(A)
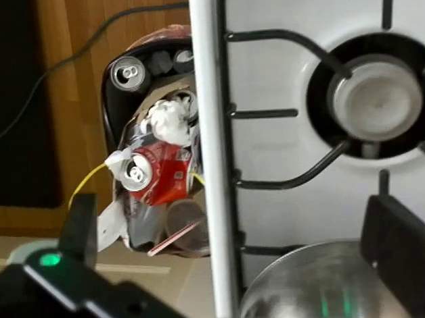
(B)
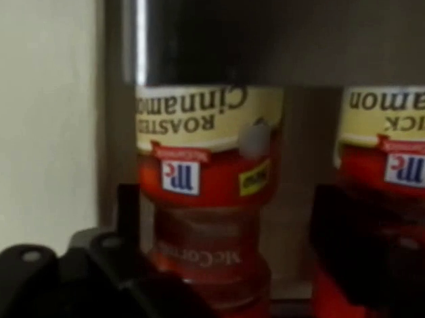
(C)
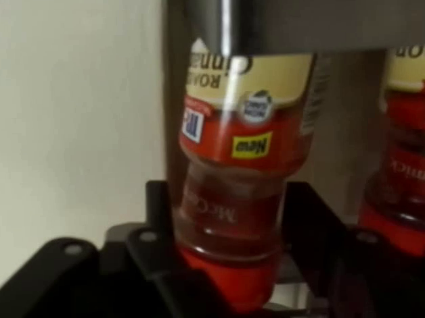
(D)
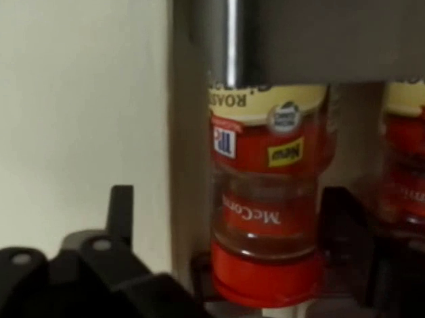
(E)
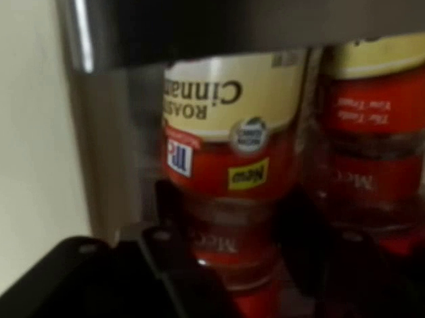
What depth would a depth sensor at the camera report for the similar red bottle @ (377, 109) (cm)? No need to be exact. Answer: 15
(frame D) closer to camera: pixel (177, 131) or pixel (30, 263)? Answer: pixel (30, 263)
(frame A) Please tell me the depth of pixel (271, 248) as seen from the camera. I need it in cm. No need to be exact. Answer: 45
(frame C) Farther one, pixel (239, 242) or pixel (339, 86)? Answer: pixel (339, 86)
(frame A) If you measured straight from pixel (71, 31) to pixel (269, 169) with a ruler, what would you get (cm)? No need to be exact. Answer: 109
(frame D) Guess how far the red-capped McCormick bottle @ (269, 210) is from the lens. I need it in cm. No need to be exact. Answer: 17
